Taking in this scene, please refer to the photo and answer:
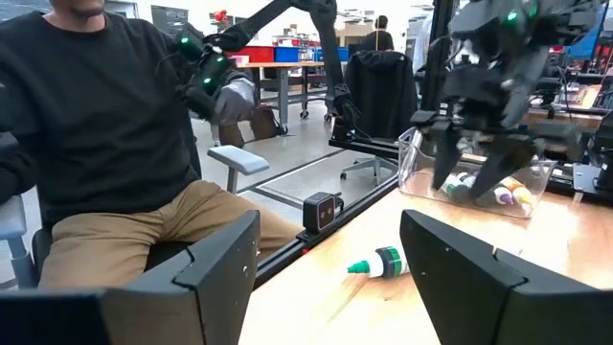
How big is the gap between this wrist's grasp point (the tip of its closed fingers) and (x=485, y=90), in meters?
0.309

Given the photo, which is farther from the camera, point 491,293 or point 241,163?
point 241,163

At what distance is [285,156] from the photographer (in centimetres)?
338.0

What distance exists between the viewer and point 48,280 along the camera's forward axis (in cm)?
55.2

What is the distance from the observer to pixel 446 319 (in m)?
0.080

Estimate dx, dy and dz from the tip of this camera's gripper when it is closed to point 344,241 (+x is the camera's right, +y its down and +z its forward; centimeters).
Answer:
(4.6, 8.3, 34.0)

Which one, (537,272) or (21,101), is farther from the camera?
(21,101)

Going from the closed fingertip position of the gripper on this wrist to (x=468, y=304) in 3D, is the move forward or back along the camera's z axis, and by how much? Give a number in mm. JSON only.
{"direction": "back", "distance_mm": 38}

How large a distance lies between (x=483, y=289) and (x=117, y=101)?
73.9 cm

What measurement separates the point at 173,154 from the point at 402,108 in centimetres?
202.8

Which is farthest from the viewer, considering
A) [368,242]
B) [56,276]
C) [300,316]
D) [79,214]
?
[79,214]

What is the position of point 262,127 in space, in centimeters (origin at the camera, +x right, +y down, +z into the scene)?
(-50.5, -51.7, 375.0)

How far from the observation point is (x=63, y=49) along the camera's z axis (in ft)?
1.926

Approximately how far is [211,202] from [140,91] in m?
0.311

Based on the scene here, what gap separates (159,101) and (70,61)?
0.570 ft

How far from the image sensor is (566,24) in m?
0.336

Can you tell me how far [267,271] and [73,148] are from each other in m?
0.504

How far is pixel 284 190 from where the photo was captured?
2558mm

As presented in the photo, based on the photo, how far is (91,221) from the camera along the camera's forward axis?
64.5 centimetres

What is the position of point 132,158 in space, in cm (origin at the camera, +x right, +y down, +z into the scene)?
(-38.1, -2.7, 68.4)

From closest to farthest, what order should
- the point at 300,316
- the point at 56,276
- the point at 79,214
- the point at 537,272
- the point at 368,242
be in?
1. the point at 537,272
2. the point at 300,316
3. the point at 368,242
4. the point at 56,276
5. the point at 79,214

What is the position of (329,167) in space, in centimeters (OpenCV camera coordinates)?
(24.0, -3.7, 310.8)

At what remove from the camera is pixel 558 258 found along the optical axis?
1.361 ft

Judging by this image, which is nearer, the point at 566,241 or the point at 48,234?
the point at 566,241

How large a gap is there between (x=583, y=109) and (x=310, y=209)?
182.4 centimetres

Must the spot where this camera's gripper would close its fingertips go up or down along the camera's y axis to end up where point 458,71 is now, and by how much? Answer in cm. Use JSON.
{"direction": "up", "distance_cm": 13.1}

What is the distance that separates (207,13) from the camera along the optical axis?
3663mm
